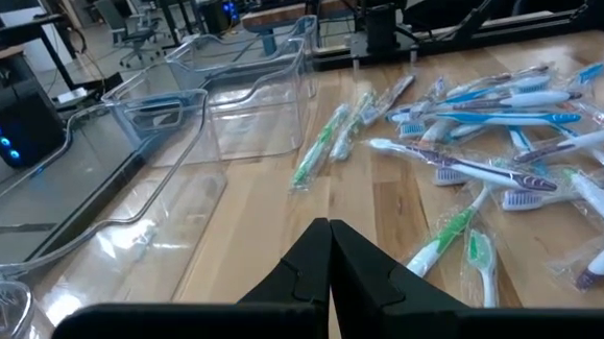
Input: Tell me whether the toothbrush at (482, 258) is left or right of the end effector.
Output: Relative to the end effector, the toothbrush at (482, 258) falls on the right.
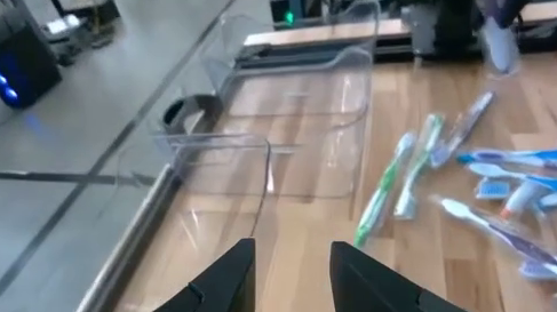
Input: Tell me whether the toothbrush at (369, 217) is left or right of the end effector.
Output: Relative to the end effector, the toothbrush at (369, 217) falls on the right.
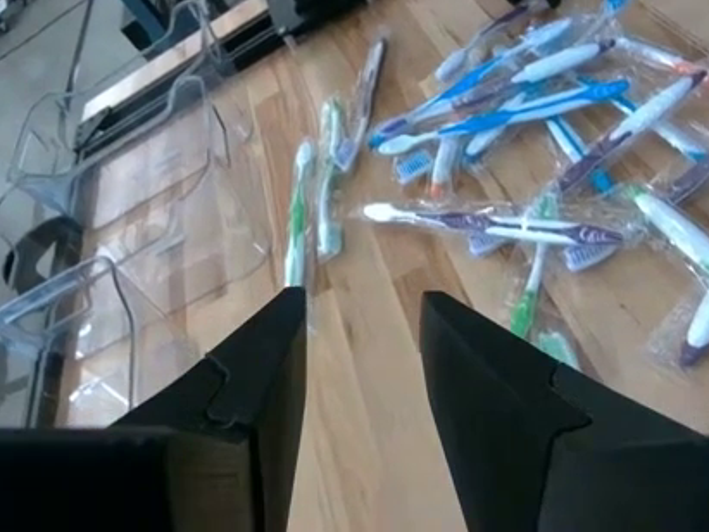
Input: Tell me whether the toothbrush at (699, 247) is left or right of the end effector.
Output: Relative to the end effector, the toothbrush at (699, 247) falls on the right.
